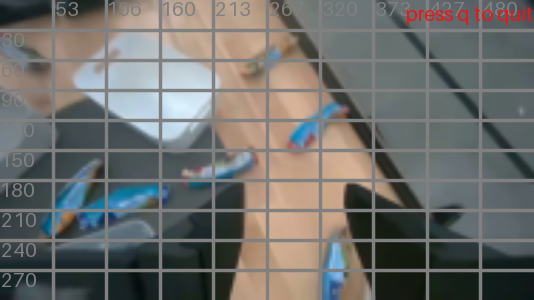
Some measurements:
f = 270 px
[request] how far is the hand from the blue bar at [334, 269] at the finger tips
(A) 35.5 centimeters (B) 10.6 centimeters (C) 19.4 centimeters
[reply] A
